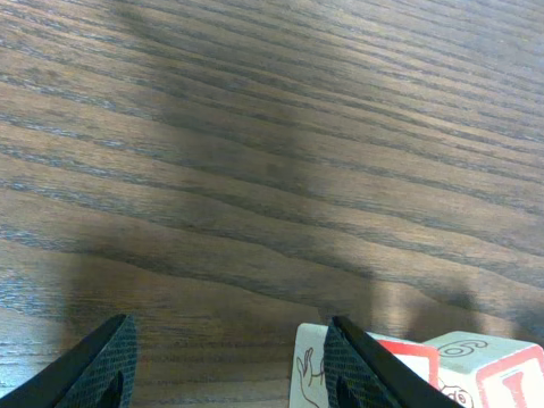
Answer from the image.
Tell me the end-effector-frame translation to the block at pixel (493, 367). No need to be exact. Approximately 79 mm right, 18 mm down and 5 mm forward.
